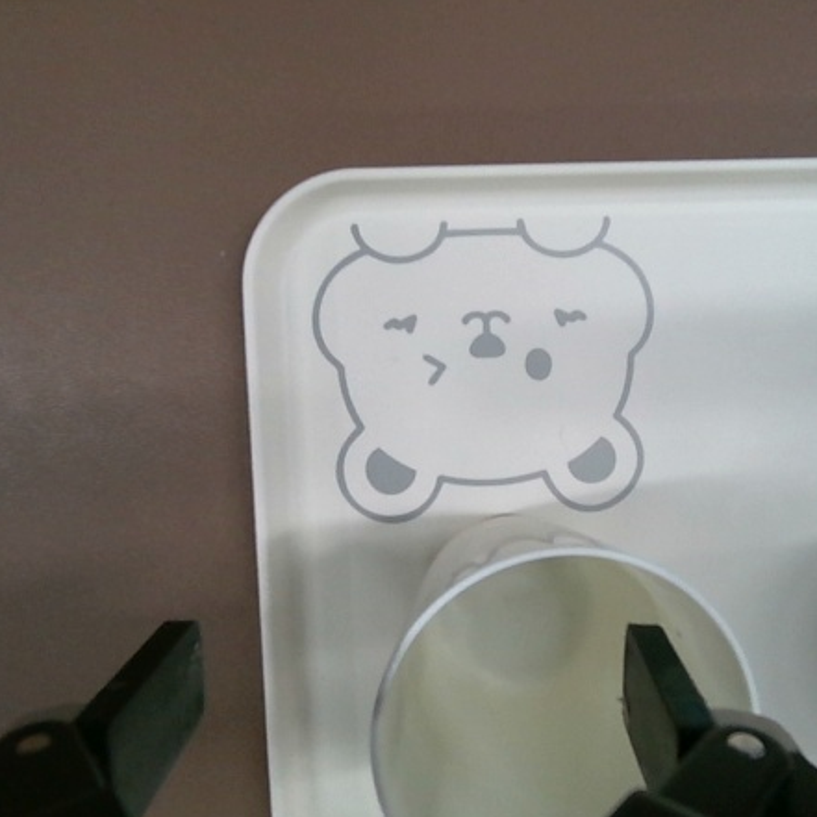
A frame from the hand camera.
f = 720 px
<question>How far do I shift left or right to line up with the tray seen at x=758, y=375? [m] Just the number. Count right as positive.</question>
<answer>0.105</answer>
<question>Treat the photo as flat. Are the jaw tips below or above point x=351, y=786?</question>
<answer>above</answer>
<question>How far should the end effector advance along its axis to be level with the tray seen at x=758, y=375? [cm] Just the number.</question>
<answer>6.7</answer>
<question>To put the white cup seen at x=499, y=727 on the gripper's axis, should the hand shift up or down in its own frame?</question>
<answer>down</answer>
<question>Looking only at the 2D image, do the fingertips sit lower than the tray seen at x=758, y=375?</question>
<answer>yes</answer>
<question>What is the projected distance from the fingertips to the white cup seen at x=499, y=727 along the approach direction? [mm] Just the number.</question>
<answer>49</answer>
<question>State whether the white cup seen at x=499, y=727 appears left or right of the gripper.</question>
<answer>right</answer>
